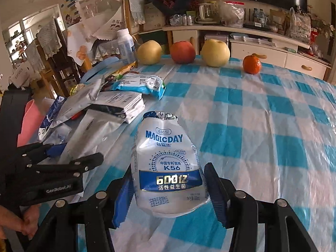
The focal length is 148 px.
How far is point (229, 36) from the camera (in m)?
1.099
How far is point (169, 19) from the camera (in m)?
1.079
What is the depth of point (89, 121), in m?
0.234
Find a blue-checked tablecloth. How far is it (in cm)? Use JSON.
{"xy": [267, 138], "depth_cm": 18.8}
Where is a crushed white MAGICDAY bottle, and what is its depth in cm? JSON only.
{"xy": [167, 162], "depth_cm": 10.3}
